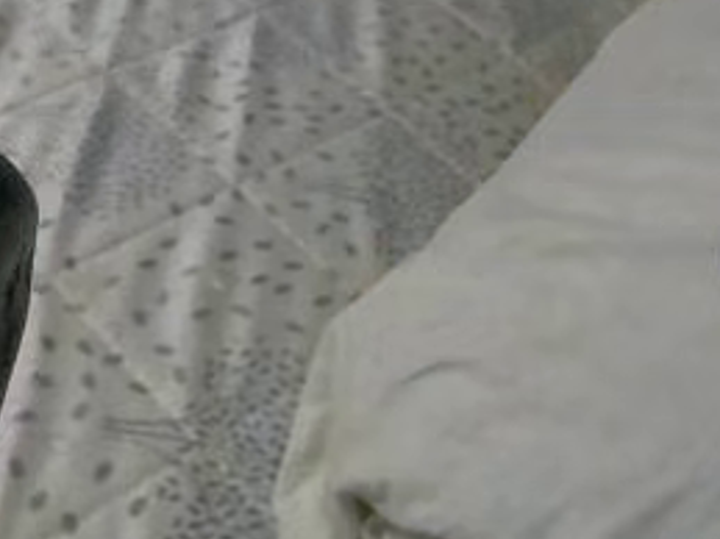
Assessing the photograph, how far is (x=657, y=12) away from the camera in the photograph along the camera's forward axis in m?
0.50

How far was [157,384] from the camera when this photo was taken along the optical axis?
18.45 inches

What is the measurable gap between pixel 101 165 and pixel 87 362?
113mm

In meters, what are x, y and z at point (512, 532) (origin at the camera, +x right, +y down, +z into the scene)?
(0.046, 0.080, 0.359)

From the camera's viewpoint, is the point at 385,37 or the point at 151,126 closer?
the point at 151,126

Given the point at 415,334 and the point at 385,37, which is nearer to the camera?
the point at 415,334

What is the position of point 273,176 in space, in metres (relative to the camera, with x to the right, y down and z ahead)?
(-0.043, -0.046, 0.553)

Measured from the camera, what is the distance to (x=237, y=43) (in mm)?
611

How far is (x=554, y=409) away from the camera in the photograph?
363 mm

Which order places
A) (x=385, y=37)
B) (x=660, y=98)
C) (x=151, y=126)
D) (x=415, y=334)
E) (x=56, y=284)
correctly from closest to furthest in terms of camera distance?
(x=415, y=334), (x=660, y=98), (x=56, y=284), (x=151, y=126), (x=385, y=37)

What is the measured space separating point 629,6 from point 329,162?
253 millimetres

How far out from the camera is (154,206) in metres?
0.53

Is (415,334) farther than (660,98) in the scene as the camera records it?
No

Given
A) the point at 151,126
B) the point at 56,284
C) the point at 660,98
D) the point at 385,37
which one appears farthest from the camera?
the point at 385,37

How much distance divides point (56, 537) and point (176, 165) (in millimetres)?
195

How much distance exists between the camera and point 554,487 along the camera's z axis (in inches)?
14.00

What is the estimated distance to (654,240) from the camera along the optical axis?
38.3cm

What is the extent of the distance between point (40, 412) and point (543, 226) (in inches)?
8.28

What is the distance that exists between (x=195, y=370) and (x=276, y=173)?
4.82 inches

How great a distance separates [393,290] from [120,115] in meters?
0.22

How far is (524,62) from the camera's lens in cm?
64.3

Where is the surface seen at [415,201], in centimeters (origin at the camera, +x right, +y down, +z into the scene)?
(2.7, -3.4, 55.9)

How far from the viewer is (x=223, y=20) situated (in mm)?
621
